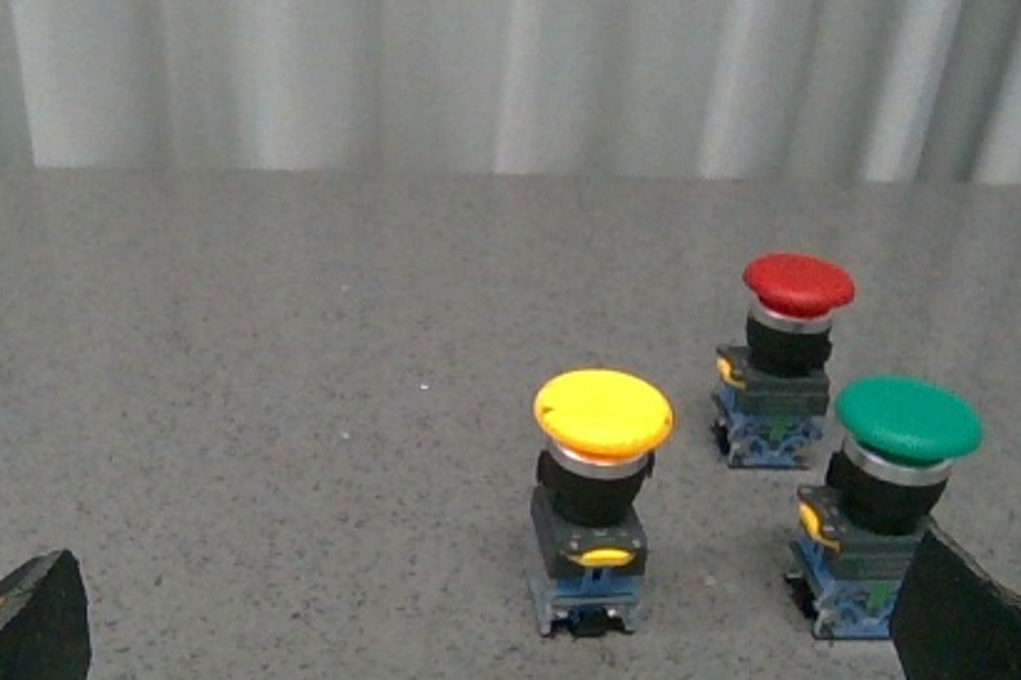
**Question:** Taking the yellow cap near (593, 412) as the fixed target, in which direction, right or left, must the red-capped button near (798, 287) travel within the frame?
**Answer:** Left

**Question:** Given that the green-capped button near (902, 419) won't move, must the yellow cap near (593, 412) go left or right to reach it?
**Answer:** Right

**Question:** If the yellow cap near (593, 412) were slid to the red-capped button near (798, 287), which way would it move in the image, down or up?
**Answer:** Up

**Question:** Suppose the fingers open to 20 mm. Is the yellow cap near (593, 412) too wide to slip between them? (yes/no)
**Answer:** Yes

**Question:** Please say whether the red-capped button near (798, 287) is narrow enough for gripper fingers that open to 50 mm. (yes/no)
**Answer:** Yes

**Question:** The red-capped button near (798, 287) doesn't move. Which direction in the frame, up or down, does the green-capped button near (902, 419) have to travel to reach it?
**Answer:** Up

